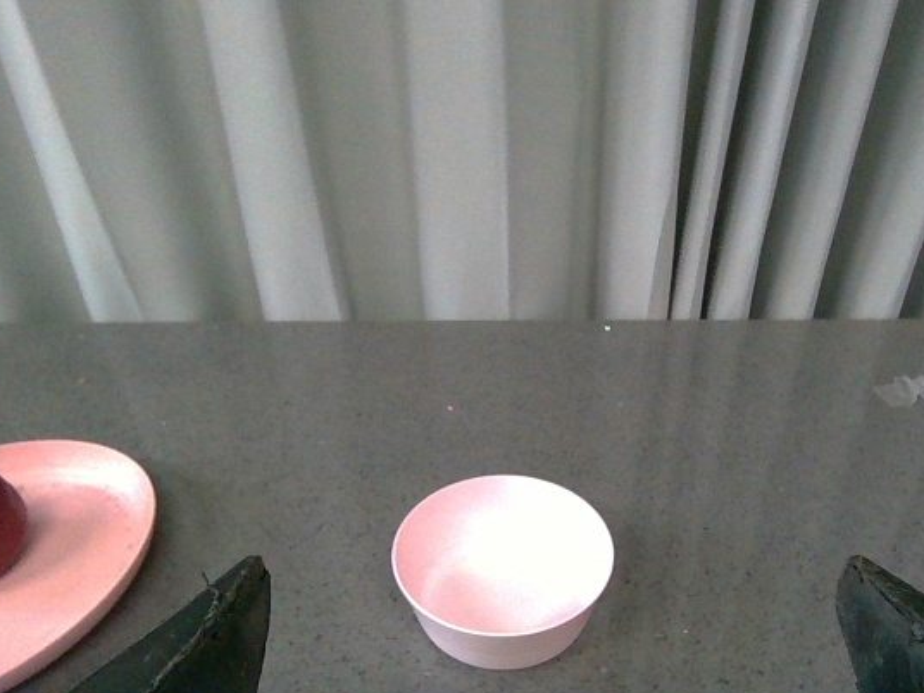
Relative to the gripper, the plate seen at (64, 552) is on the left.
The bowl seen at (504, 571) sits 13 inches from the gripper's fingertips.
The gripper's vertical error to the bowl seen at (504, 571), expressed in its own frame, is 9 inches down.
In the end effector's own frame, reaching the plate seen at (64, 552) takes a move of 11 inches left, 9 inches down and 10 inches forward.
